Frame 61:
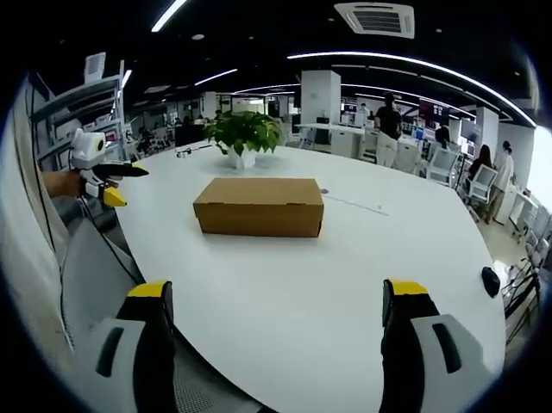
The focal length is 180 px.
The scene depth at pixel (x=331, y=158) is 1056 mm.
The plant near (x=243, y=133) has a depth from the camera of 774 mm.
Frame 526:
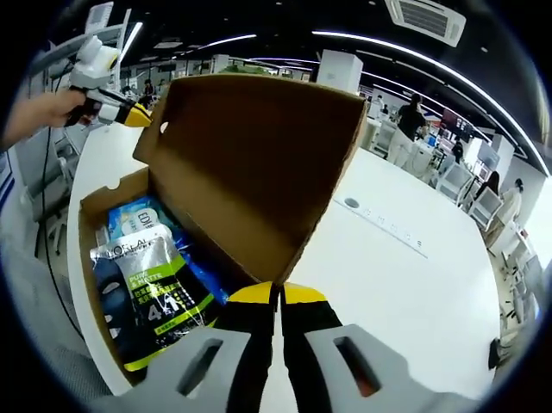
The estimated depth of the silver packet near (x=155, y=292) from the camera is 133 mm.
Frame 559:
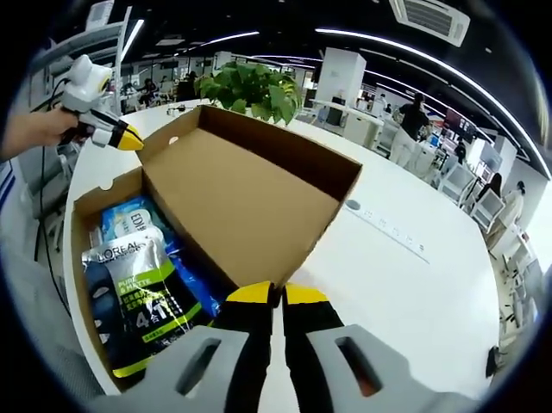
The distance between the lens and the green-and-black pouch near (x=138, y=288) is 127 mm.
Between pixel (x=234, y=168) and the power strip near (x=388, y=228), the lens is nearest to pixel (x=234, y=168).
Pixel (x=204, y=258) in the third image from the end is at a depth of 360 mm.
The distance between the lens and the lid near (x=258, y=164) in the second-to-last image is 154 mm.
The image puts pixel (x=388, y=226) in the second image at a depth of 377 mm.
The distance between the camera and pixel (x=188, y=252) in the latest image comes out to 194 mm.
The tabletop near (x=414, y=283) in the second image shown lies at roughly 249 mm from the camera.
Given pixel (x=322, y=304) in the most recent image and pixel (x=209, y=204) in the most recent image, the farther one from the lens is pixel (x=209, y=204) in the most recent image.
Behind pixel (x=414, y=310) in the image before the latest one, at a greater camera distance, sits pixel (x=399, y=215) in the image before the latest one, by 219 mm.
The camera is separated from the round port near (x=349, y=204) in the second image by 424 mm.
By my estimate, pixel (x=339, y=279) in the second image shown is 255 mm from the camera.
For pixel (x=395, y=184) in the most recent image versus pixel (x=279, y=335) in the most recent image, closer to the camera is pixel (x=279, y=335) in the most recent image.
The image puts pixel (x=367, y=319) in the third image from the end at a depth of 228 mm.
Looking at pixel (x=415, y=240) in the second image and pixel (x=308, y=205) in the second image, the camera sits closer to pixel (x=308, y=205) in the second image.
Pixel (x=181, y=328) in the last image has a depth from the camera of 115 mm.
